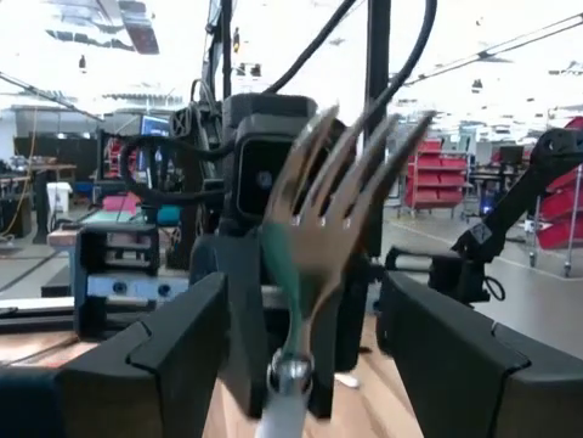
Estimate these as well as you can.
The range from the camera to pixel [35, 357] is 58.5cm.
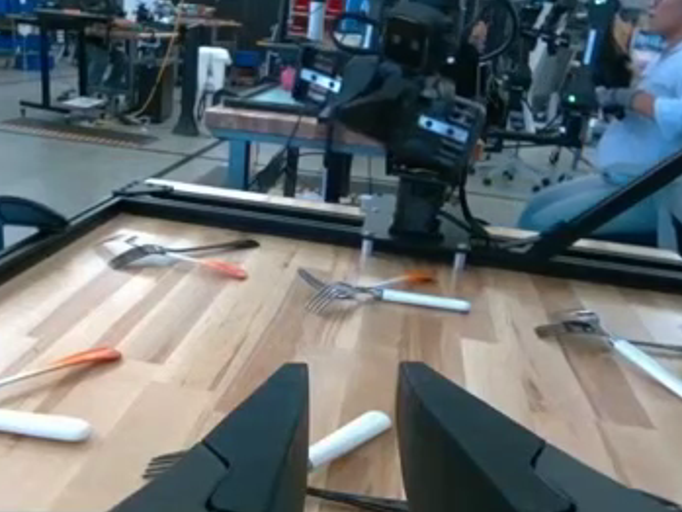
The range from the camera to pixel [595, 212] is 71.9cm.
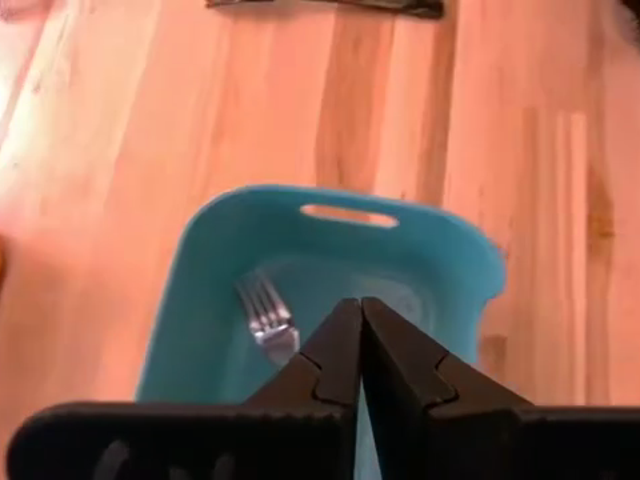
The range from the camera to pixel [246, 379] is 25.1cm.
